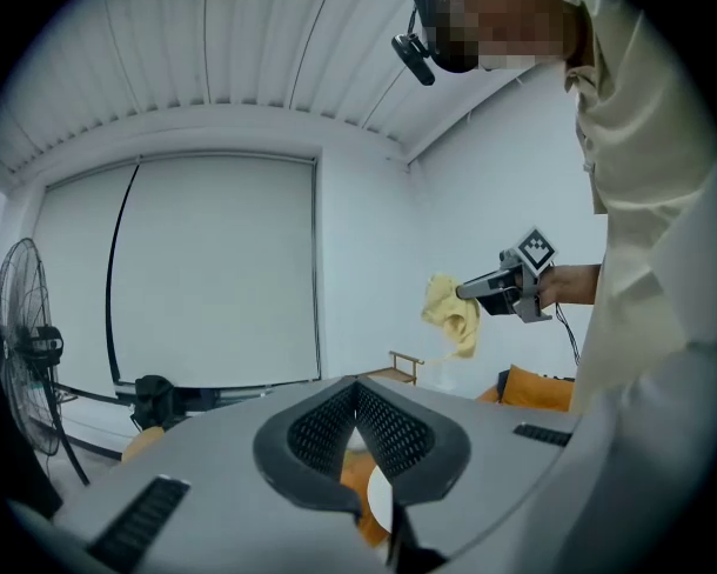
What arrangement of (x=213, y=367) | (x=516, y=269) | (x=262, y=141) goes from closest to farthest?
(x=516, y=269) → (x=213, y=367) → (x=262, y=141)

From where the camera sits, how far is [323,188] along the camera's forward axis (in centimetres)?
133.6

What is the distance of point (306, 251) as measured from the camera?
1.405 m

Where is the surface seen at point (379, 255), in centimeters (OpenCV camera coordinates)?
(17.4, -26.3, 147.9)

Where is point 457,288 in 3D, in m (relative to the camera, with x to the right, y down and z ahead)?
(0.196, 0.003, 0.326)

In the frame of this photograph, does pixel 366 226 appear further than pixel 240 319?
Yes

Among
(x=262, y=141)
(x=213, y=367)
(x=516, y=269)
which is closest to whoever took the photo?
(x=516, y=269)

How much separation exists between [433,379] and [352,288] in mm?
1183

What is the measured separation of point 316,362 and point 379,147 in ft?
6.924

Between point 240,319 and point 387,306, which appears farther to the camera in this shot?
point 387,306

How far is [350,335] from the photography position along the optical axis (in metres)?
1.292

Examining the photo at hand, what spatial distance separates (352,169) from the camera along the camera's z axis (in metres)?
1.475

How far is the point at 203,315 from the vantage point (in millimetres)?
1026

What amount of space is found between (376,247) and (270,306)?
973 mm

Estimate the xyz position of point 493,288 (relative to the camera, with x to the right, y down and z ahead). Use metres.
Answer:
(0.248, 0.003, 0.284)

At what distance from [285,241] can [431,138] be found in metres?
1.729

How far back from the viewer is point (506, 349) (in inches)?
42.80

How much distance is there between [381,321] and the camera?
4.638ft

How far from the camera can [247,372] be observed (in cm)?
110.9

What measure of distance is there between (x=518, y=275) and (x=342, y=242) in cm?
121.6

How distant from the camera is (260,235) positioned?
125.9cm

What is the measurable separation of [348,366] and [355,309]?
1.405 feet

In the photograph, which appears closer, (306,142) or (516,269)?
(516,269)
